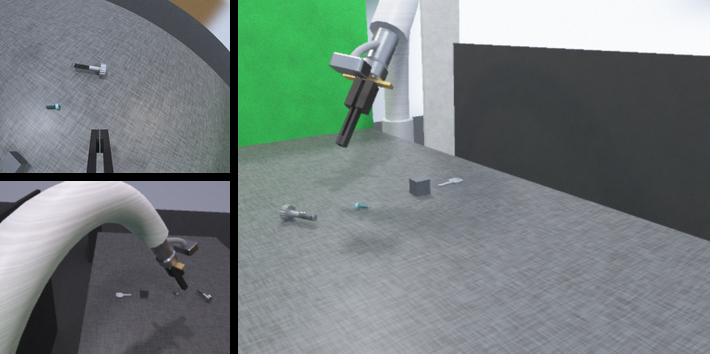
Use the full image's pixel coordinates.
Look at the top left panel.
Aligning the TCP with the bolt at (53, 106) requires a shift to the left.
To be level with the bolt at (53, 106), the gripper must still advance 8.7 cm.
